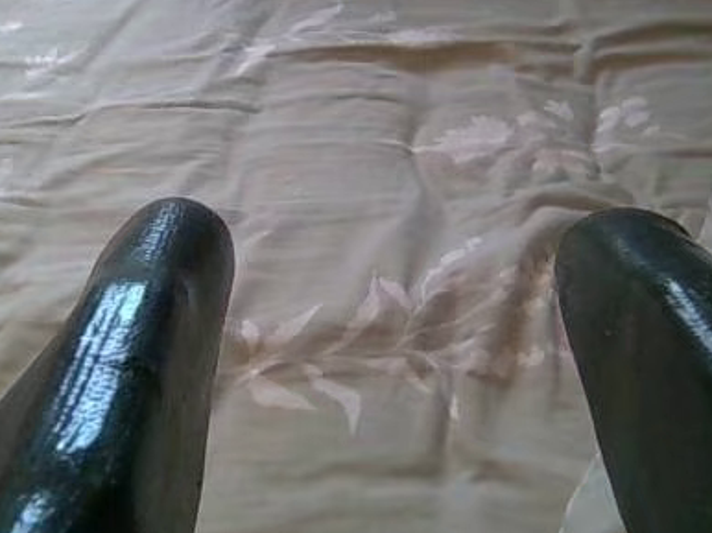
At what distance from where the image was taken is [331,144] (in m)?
0.56

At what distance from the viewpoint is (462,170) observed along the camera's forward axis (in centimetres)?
53.8

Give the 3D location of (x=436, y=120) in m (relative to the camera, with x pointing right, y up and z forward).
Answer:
(0.063, 0.116, 0.583)

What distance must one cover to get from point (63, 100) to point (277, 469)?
15.53 inches

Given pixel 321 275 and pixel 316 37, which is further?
pixel 316 37

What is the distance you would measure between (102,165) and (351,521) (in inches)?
13.14

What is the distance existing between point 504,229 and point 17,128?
393 mm

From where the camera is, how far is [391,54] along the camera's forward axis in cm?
64.3

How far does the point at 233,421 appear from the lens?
15.47 inches

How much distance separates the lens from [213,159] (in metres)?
0.55

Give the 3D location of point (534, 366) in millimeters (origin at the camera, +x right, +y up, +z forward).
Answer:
(97, -54, 414)

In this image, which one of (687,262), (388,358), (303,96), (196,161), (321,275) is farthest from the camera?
(303,96)

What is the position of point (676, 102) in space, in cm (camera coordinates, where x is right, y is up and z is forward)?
(25.7, 13.2, 58.7)

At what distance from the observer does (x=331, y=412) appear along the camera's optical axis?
1.300 feet

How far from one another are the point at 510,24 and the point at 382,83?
148 mm

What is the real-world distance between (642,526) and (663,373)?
19mm

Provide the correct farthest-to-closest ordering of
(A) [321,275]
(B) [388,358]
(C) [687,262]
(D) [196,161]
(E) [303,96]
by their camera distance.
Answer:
(E) [303,96] → (D) [196,161] → (A) [321,275] → (B) [388,358] → (C) [687,262]

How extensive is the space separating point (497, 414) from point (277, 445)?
115 mm

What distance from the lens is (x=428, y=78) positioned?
620mm

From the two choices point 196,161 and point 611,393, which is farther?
point 196,161

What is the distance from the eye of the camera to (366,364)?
41.6 cm

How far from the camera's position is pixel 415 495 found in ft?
1.19

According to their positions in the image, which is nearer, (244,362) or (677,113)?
(244,362)
